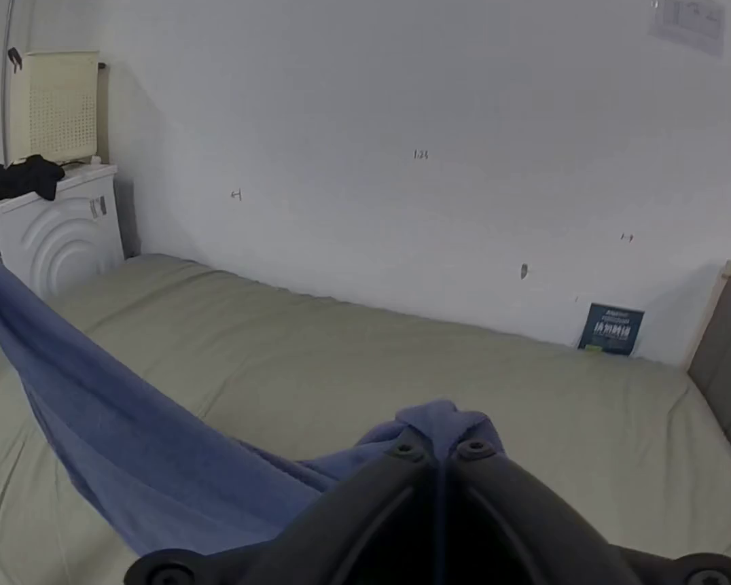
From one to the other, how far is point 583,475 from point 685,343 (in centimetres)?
69.8

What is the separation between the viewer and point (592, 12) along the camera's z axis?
0.675m

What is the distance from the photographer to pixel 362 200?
1.137m

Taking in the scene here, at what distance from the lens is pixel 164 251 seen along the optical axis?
1.583m

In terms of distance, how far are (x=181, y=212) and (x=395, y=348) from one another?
3.430ft

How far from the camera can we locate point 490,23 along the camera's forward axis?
31.19 inches

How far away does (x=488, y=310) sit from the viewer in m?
1.132

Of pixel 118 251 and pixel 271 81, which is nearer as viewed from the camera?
pixel 271 81

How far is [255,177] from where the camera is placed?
124.7cm

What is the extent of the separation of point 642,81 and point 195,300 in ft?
4.676

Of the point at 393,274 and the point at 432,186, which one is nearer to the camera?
the point at 432,186

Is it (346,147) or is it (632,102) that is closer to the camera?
(632,102)

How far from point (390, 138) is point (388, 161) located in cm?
6.7

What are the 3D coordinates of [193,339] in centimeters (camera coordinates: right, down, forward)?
(-46.6, 12.8, 98.4)

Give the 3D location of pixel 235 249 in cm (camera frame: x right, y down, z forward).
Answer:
(-49.1, -15.4, 140.5)

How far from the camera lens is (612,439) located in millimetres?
668

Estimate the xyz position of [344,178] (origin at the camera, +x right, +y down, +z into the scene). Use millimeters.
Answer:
(-71, -339, 1130)

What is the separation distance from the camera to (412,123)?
0.986 metres

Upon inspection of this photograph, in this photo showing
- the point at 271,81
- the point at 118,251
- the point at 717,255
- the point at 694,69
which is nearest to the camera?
the point at 694,69

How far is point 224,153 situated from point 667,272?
148.6 cm

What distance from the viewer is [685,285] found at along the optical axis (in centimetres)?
85.7

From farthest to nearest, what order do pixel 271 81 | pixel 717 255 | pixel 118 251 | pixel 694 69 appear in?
pixel 118 251 → pixel 271 81 → pixel 717 255 → pixel 694 69

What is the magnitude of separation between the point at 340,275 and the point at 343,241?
12.0cm
